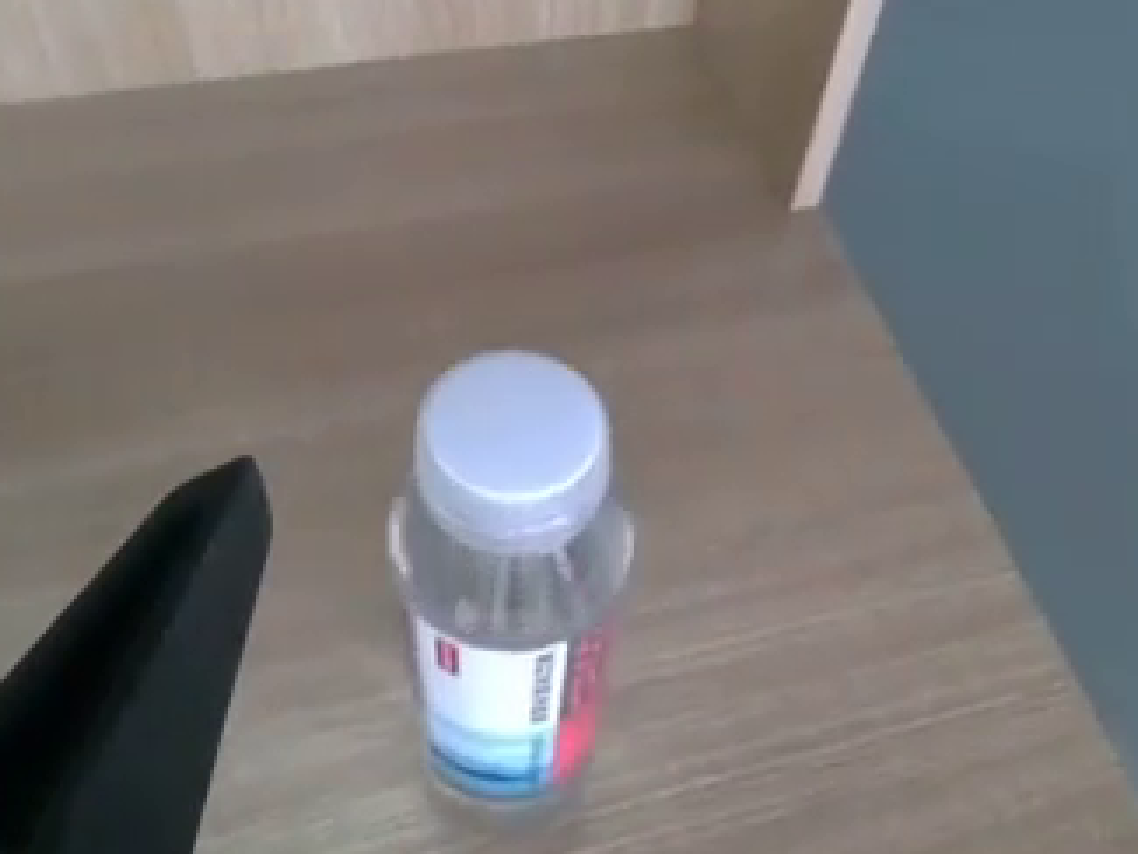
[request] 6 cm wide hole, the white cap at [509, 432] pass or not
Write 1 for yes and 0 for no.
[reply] 1
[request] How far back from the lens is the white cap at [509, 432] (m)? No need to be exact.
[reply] roughly 0.23 m
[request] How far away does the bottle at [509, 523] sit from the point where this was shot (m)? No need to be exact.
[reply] roughly 0.23 m
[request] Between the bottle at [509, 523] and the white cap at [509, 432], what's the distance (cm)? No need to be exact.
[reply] roughly 2 cm
